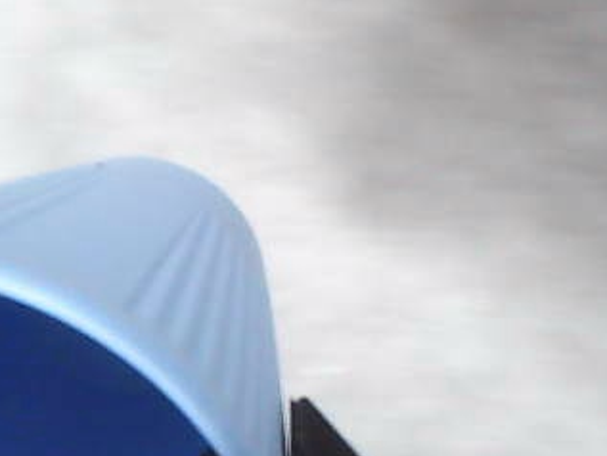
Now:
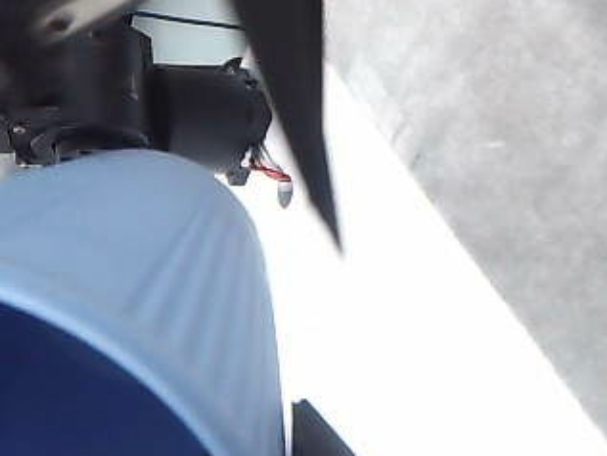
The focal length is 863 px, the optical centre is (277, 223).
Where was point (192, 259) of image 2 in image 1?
moved
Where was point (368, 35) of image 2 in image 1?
out of view
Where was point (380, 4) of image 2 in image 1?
out of view
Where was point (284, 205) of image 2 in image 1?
out of view
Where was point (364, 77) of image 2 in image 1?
out of view
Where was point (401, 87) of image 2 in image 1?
out of view
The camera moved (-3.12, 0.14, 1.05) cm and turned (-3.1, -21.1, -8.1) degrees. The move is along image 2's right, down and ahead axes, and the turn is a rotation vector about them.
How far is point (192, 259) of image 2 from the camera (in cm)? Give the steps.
In image 1: it moved, so can't triangulate
Depth by eye ≈ 12.1 cm
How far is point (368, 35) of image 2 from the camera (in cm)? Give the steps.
In image 1: out of view, so can't triangulate
Depth by eye ≈ 41.5 cm
